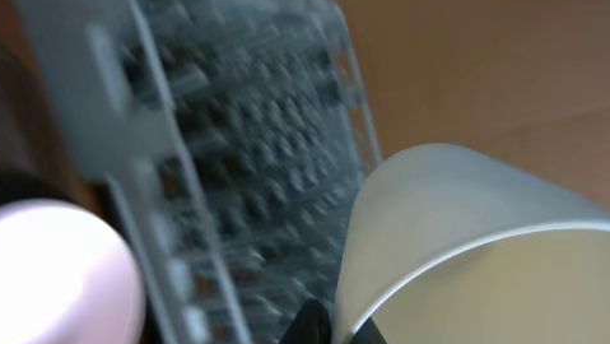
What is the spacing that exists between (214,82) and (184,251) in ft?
0.780

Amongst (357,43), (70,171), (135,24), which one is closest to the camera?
(135,24)

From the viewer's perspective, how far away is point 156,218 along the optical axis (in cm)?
31.3

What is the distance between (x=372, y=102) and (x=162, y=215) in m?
0.654

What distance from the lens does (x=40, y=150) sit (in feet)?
1.003

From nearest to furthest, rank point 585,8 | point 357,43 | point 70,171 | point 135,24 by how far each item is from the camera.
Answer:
point 135,24, point 70,171, point 585,8, point 357,43

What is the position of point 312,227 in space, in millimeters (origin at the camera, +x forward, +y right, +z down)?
(611, 12, 82)

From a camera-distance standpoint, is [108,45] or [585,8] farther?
[585,8]

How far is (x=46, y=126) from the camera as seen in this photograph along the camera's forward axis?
31.3cm

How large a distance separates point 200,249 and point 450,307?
0.216 m

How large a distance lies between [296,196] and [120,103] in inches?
12.82

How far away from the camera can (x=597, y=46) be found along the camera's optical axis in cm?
70.5

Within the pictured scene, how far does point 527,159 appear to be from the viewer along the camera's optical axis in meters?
0.793

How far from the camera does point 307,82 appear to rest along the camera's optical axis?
707 mm

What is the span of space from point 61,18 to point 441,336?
32.0 cm

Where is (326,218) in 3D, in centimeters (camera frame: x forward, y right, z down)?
(65.1, 3.5, 7.3)

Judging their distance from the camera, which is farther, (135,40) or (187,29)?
(187,29)

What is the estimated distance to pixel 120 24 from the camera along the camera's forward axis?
28.7 centimetres

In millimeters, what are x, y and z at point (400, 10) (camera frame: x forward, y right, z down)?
(822, 193, -324)

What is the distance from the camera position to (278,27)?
0.636m

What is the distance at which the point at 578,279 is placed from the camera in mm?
106

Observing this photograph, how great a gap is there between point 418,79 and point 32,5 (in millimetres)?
686

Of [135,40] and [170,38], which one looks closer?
[135,40]
